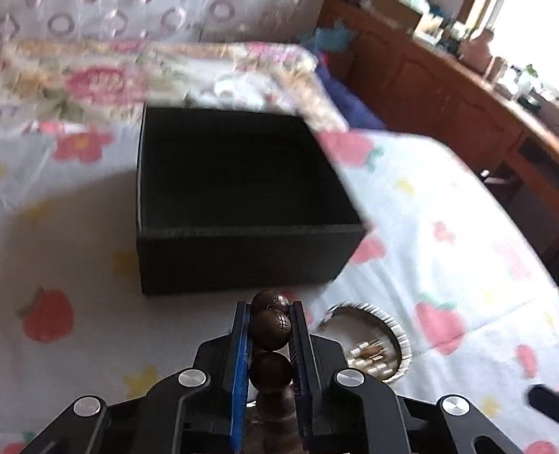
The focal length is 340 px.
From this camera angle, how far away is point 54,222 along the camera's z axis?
0.664ft

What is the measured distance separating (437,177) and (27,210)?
0.418m

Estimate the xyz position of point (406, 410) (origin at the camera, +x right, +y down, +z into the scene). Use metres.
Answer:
(0.030, 0.042, 0.068)

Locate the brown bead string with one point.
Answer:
(271, 338)

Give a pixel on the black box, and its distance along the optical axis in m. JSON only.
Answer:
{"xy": [244, 193], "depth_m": 0.259}

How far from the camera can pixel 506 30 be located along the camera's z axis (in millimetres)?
1394

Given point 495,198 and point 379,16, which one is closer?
point 495,198

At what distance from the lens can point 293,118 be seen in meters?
0.266

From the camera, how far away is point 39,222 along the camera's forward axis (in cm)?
19.8

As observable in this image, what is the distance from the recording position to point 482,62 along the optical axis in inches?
51.61

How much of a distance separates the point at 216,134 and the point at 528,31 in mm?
2002

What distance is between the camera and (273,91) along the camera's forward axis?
3.389 feet

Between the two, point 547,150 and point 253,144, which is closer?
point 253,144

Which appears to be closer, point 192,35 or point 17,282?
point 17,282

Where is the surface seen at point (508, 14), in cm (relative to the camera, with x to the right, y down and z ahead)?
(131.0, -120.3, 134.1)

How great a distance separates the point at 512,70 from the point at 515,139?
500mm

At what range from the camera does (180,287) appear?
188mm

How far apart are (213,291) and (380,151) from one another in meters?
0.268

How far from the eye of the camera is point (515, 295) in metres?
0.280
